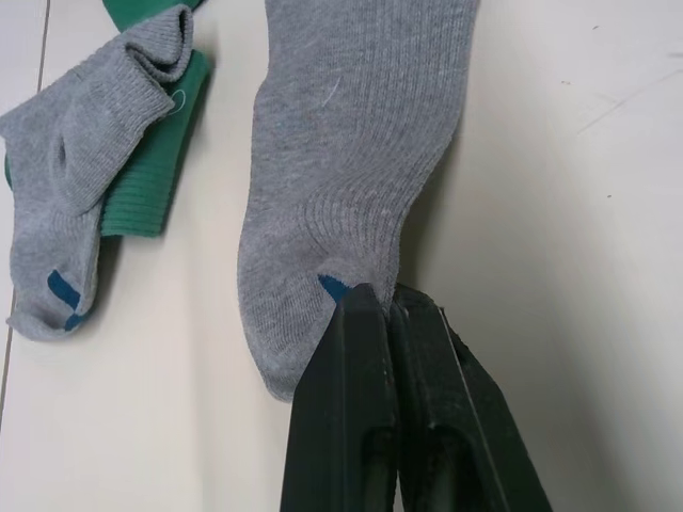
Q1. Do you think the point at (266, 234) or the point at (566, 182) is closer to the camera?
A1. point at (566, 182)

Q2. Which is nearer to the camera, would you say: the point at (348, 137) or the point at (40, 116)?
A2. point at (348, 137)

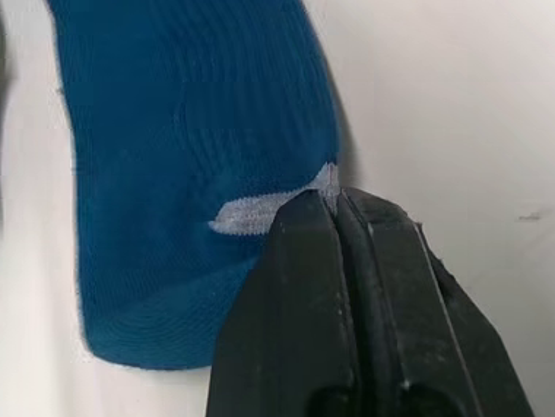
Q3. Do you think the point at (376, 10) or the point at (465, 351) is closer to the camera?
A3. point at (465, 351)

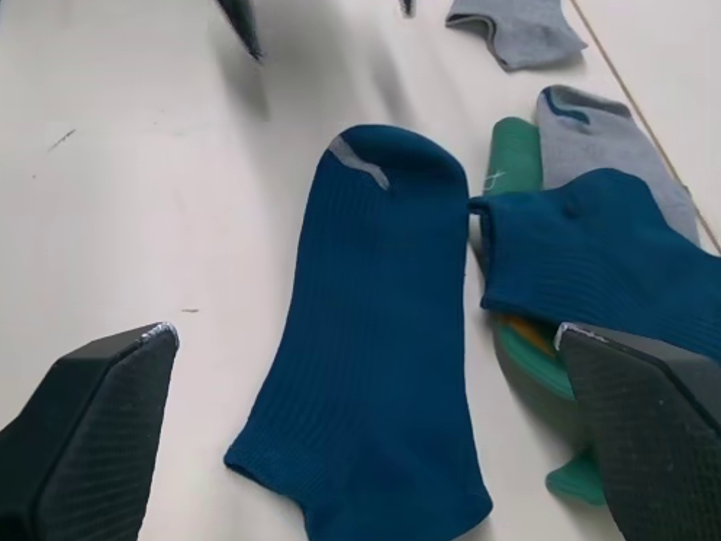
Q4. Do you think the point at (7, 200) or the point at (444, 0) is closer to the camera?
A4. point at (7, 200)

